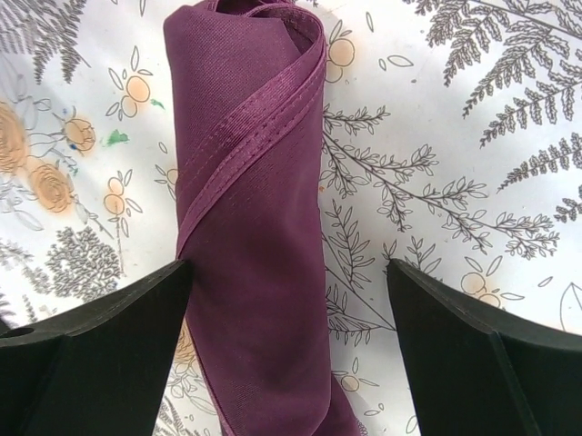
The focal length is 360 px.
* **the spot at pixel x=140, y=297 distance from lens (cm):** 10
* **the spot at pixel x=49, y=312 distance from lens (cm):** 23
* **the spot at pixel x=452, y=168 distance from lens (cm):** 13
* **the spot at pixel x=389, y=64 distance from lens (cm):** 13
